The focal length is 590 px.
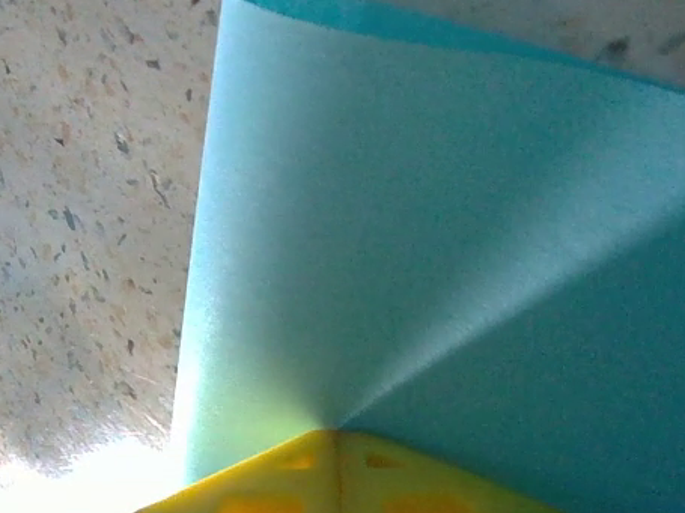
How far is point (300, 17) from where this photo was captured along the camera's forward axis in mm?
72

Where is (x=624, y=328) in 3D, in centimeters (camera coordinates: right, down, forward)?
(3.0, 0.8, 6.3)

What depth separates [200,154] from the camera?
0.310ft

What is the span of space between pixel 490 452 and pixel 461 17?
5.4 centimetres

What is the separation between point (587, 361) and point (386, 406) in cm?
3.0

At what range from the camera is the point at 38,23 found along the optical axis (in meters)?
0.110

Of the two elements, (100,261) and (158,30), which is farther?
(100,261)

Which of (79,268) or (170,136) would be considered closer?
(170,136)

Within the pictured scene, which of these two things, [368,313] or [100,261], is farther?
[100,261]

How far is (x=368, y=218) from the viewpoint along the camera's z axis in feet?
0.248

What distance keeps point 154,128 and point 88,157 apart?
0.072 ft

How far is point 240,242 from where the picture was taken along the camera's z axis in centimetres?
9.0

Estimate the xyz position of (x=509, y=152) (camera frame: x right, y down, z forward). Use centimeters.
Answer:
(1.8, -1.1, 6.3)

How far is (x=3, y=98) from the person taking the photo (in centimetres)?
12.4

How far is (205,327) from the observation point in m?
0.103

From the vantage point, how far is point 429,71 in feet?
0.211

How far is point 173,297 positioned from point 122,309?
0.017m

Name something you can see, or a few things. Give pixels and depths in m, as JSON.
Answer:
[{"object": "speckled table", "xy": [30, 104], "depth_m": 0.118}, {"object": "sheet", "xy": [452, 253], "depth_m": 0.071}]
